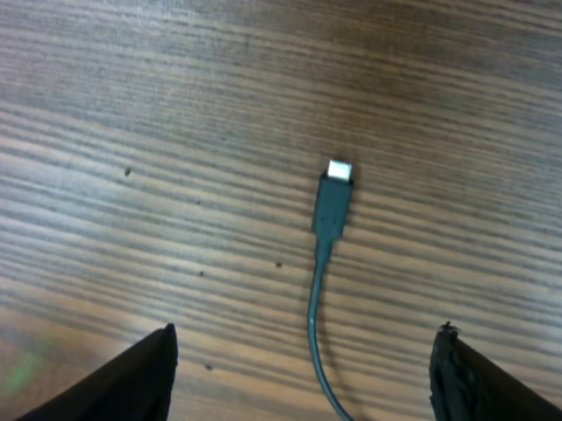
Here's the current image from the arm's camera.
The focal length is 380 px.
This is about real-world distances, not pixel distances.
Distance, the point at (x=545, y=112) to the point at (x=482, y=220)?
1.6in.
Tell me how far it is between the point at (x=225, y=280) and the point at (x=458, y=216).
3.9in.
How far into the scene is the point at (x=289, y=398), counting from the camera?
7.9in.
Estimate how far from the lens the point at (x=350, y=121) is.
5.0in.
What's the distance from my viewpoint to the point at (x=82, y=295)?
7.5in.
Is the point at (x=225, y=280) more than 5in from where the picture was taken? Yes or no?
Yes.
